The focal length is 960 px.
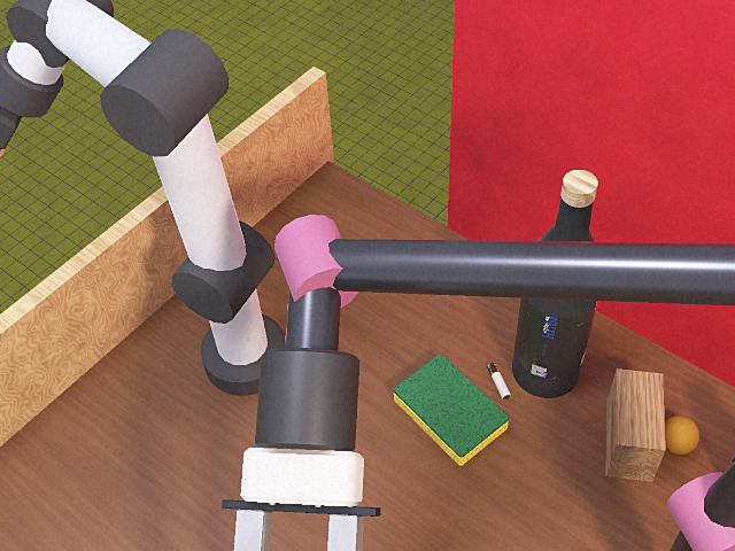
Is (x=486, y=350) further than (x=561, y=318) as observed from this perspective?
Yes

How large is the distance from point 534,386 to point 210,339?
14.27 inches

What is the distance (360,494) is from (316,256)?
0.580 ft

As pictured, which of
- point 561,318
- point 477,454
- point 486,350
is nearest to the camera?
point 561,318

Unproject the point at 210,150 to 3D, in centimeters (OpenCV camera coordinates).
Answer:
(-13.6, -10.8, 83.8)

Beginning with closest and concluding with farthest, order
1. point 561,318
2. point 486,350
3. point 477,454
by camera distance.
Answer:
point 561,318 < point 477,454 < point 486,350

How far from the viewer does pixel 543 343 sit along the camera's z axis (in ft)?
3.217

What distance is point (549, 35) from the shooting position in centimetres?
132.8

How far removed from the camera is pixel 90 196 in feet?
7.919

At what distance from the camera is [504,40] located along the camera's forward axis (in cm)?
139.1

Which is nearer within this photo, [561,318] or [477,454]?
[561,318]

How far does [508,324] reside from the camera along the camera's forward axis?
112.1 cm

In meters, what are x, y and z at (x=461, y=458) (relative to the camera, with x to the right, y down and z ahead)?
(0.097, 0.190, 0.997)

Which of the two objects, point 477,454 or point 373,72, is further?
point 373,72

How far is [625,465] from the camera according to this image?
97.1cm

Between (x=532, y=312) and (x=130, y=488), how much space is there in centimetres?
45.5

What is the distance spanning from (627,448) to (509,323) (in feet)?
0.754

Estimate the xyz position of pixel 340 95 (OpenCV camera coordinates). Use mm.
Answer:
(-73, -486, 2611)

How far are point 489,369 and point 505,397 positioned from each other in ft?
0.130

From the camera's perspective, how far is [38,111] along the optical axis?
1.044m

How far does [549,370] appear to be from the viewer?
3.324ft

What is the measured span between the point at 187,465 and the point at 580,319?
0.437m

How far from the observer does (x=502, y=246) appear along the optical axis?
66.6 centimetres
